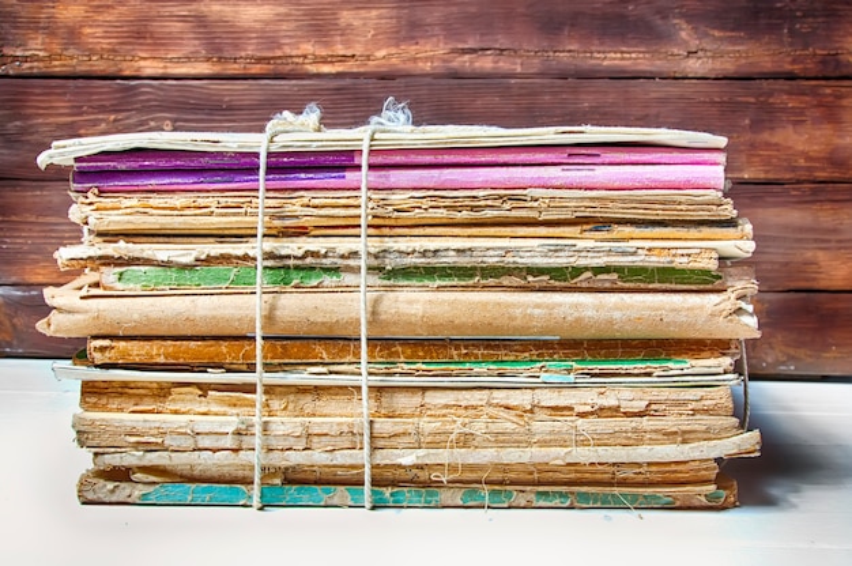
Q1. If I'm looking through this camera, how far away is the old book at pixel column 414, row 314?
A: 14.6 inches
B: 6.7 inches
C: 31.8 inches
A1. A

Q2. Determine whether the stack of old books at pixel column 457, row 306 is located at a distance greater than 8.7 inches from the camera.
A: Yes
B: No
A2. A

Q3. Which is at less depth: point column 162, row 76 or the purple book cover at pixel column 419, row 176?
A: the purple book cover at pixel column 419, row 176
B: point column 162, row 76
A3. A

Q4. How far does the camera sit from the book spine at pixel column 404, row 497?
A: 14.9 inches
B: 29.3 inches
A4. A

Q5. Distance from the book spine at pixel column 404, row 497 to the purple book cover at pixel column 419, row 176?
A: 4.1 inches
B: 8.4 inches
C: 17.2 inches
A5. A

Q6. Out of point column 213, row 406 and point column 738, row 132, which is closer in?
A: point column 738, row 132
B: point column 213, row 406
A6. B

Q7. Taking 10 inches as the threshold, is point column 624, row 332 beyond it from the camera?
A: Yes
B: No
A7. A

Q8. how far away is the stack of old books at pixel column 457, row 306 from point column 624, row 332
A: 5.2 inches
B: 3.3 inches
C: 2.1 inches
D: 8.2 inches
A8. C

